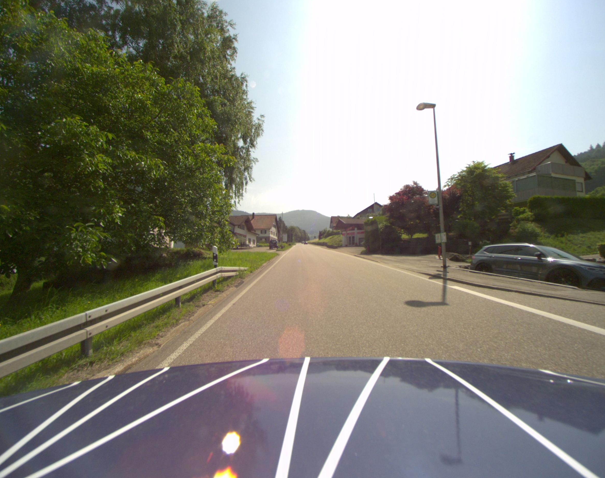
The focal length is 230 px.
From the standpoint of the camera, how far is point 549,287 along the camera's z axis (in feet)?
24.3

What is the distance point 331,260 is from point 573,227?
898 inches

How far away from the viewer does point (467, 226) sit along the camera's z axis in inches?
816

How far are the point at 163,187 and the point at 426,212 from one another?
24837 millimetres

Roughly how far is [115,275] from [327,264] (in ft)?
37.9

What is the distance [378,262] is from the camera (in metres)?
15.0

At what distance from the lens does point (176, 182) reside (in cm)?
818

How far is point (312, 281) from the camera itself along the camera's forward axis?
8983 mm

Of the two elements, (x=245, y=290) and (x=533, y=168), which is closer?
(x=245, y=290)

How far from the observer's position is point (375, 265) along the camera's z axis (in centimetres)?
1398

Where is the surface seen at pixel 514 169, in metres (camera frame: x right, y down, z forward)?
(28.43, -9.27, 30.74)

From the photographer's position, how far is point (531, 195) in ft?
85.8

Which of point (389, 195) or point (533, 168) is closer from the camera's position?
point (389, 195)

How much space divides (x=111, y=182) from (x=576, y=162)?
47956 millimetres

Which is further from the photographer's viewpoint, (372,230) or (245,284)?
(372,230)

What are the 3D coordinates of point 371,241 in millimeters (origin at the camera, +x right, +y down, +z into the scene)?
(7064, 288, 23643)

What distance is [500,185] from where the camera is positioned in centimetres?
2137

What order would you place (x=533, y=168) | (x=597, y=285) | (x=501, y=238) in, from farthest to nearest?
(x=533, y=168) → (x=501, y=238) → (x=597, y=285)

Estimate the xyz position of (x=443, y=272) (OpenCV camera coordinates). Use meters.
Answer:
(6.39, 1.50, 10.43)

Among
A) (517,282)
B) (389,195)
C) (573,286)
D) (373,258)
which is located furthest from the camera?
(389,195)

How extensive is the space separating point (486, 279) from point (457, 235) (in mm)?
15432

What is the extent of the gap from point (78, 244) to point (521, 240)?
2530 centimetres

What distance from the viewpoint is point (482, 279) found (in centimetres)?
856
